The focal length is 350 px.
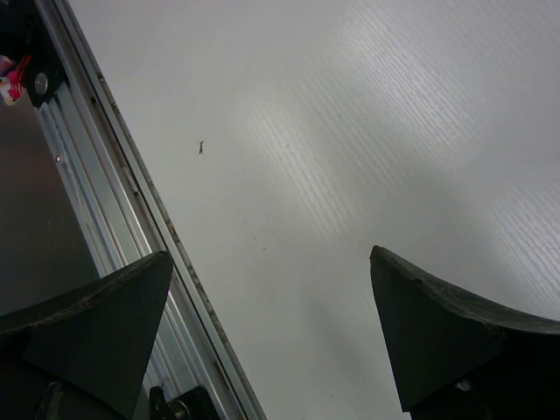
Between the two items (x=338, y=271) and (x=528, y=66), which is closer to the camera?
(x=528, y=66)

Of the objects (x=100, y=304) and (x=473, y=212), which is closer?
(x=100, y=304)

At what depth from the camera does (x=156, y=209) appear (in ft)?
1.159

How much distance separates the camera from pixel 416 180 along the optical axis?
0.761 ft

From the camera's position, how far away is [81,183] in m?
0.413

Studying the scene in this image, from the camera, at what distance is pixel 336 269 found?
0.850 feet

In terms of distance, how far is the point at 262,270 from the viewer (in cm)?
29.0

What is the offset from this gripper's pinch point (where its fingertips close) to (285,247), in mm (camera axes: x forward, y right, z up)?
(131, 8, -9)

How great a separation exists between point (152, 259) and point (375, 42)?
0.705 ft

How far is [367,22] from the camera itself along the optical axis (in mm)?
248

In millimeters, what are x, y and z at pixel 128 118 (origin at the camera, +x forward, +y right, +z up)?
(372, -166, 102)

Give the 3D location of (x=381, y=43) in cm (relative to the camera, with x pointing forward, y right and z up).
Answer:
(24.4, 7.0, 12.0)

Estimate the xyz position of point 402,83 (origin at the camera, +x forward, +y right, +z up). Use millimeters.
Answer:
(237, 83, 89)

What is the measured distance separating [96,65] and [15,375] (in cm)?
43.7

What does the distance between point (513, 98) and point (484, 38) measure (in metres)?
0.043

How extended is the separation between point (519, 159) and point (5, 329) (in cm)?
24.5

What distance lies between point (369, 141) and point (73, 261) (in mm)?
379

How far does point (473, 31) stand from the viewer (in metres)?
0.216

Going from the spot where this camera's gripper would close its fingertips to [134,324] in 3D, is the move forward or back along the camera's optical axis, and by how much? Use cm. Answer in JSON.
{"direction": "back", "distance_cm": 3.8}

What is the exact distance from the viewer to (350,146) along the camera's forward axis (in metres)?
0.254

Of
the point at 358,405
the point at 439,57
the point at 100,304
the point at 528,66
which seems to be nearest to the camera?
the point at 100,304

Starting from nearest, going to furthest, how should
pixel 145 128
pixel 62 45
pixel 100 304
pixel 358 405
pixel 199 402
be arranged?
pixel 100 304 → pixel 358 405 → pixel 199 402 → pixel 145 128 → pixel 62 45

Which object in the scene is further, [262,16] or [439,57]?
[262,16]

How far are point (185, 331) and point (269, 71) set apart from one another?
251mm

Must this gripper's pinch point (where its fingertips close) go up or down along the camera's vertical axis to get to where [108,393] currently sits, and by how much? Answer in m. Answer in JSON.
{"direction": "down", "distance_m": 0.031}

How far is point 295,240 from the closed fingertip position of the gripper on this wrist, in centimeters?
12.7

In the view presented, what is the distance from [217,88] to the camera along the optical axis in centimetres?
31.4
